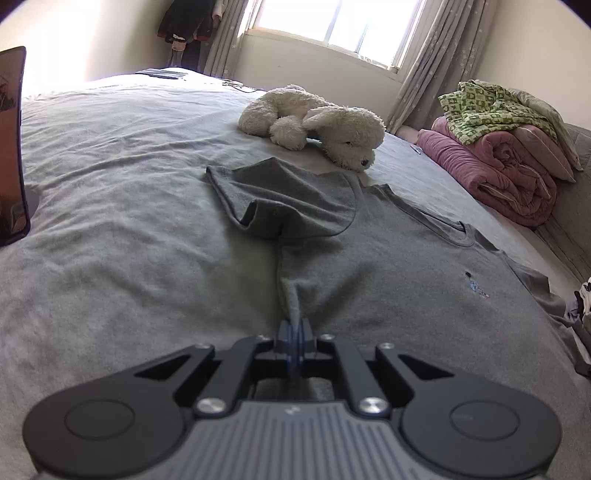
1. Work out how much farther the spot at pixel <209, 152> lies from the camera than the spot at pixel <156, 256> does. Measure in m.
0.169 m
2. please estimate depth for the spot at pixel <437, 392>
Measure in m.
0.060 m
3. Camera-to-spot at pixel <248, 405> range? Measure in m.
0.060 m
